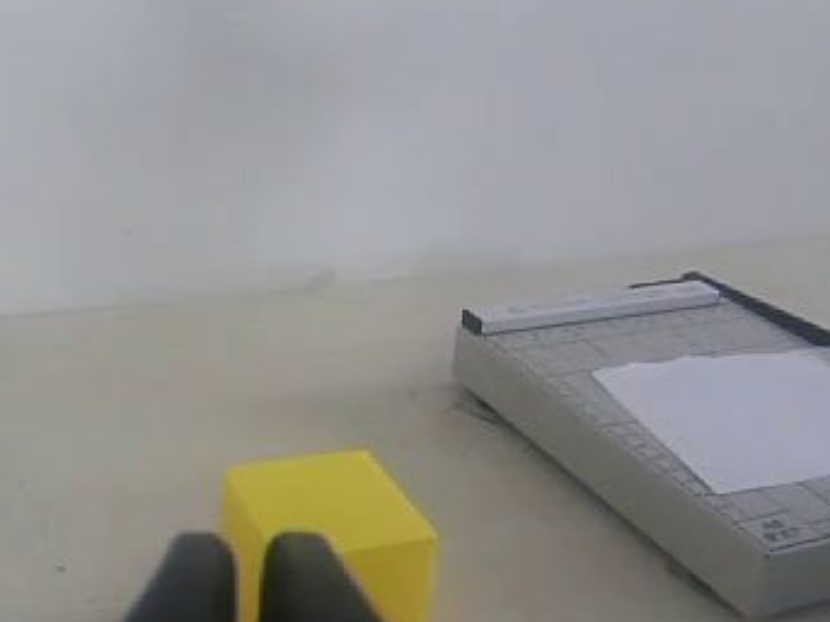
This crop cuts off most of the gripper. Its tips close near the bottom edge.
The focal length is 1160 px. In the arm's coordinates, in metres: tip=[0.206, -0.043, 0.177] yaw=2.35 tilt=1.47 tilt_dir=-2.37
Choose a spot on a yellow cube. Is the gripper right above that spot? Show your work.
Yellow cube: pixel (344, 497)
Spot straight below the gripper: below the picture
Offset right in the picture ≈ 0.049 m
Offset up in the picture ≈ 0.259 m
Picture right, in the arm's axes = (cos(yaw), sin(yaw)) = (cos(2.35), sin(2.35)) = (-0.703, 0.711)
Picture up, in the arm's axes = (-sin(yaw), cos(yaw)) = (-0.711, -0.703)
Move = offset right × picture right + offset up × picture up = 0.049 × (-0.703, 0.711) + 0.259 × (-0.711, -0.703) = (-0.219, -0.147) m
Goal = tip + move = (0.206, -0.043) + (-0.219, -0.147) = (-0.013, -0.190) m
Length of the move = √((-0.219)² + (-0.147)²) = 0.264 m
Lined up (within 0.02 m)? 0.264 ≥ 0.02, so no
